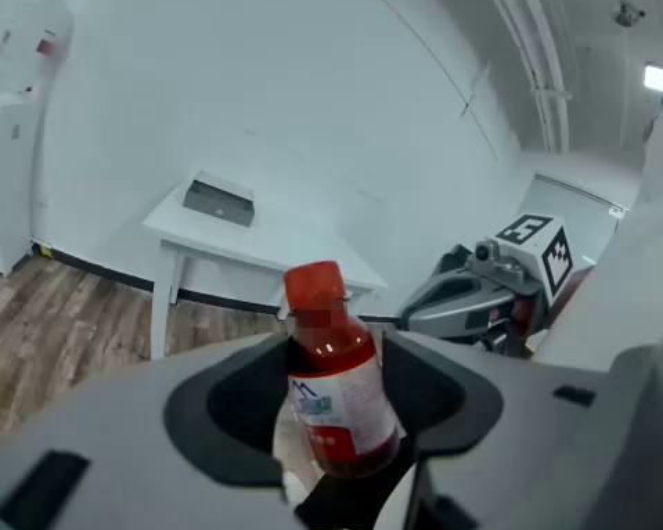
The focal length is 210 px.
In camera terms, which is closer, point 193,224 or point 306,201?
point 193,224

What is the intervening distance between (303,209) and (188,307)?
2.795 feet

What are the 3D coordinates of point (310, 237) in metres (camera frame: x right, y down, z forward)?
(-0.090, -0.119, 0.892)

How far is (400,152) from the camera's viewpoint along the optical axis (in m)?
1.103

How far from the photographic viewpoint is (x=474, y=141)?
1288 mm

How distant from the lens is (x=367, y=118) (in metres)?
0.912

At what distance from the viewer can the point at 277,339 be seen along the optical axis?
0.299 ft

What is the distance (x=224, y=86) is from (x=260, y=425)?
3.353ft

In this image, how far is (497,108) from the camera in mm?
1201

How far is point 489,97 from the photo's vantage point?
110.9 cm

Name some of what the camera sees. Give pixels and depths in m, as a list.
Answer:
- white table [252,245]: 0.568 m

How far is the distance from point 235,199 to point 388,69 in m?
1.024

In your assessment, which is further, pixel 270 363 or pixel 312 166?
pixel 312 166

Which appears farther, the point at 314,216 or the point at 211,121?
the point at 314,216

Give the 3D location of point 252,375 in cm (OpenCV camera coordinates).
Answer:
(-2.8, 4.1, 7.0)

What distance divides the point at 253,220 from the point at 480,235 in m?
2.423

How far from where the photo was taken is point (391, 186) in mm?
1210

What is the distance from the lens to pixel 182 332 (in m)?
0.919
